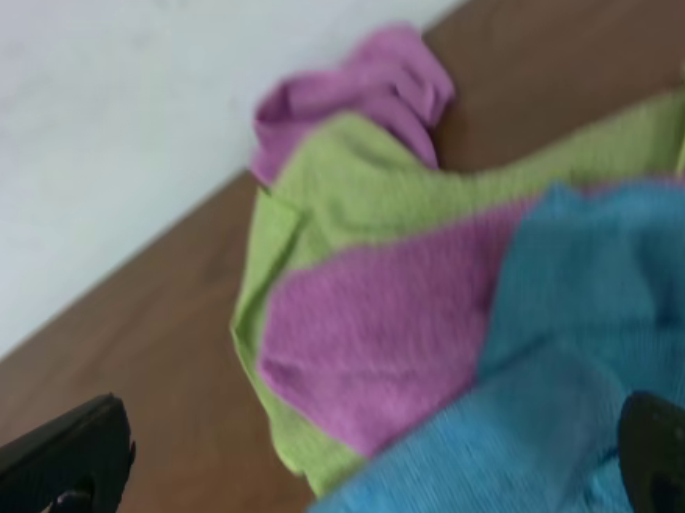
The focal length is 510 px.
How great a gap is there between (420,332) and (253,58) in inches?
11.29

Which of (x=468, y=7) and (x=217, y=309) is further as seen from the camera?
(x=468, y=7)

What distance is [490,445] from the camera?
19.6 centimetres

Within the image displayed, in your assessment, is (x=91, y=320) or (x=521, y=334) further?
(x=91, y=320)

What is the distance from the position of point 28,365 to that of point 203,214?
217mm

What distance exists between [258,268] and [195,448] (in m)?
0.121

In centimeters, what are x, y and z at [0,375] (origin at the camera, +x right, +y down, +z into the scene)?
(-32.6, 11.3, 49.7)

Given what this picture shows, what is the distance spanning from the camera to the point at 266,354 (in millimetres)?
253

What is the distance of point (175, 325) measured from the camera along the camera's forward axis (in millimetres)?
395

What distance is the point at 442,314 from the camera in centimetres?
22.6

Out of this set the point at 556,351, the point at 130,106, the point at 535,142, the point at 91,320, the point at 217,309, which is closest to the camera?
the point at 556,351

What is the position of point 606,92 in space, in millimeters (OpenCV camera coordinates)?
(159, -98, 294)

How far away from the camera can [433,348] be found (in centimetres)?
22.7

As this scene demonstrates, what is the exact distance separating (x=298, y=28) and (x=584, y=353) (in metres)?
0.331

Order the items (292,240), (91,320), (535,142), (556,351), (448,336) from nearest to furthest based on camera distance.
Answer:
1. (556,351)
2. (448,336)
3. (535,142)
4. (292,240)
5. (91,320)

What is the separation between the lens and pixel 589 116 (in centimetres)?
29.1

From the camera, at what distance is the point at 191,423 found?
0.337m

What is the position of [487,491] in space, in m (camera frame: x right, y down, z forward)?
(0.055, 0.089, 0.190)

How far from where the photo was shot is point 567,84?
312 millimetres

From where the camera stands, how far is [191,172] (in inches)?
17.97

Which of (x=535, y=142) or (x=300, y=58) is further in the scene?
(x=300, y=58)

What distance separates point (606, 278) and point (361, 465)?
143 millimetres

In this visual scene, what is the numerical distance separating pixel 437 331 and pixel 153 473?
0.222 metres
